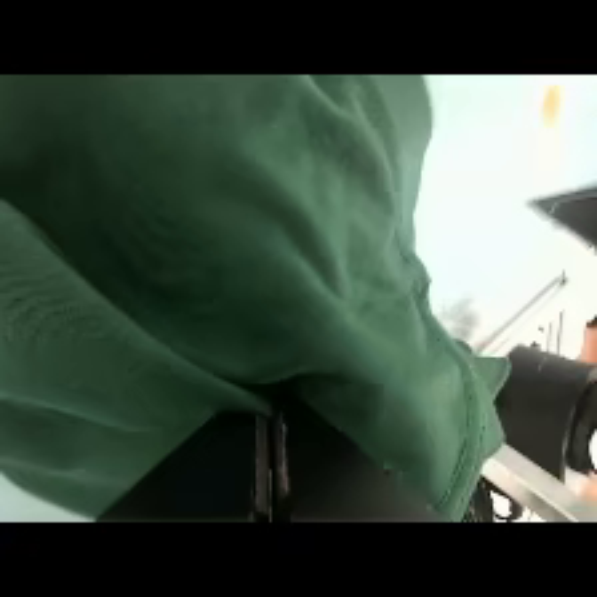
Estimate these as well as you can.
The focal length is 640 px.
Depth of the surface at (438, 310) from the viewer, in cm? Approximately 48.6 cm.
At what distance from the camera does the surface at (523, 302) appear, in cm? 60.8 cm.
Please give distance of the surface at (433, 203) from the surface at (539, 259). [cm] I get 22.4 cm.
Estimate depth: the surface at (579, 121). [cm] Close to 59.1 cm.
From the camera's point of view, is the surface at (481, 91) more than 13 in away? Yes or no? yes
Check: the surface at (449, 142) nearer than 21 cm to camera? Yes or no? no
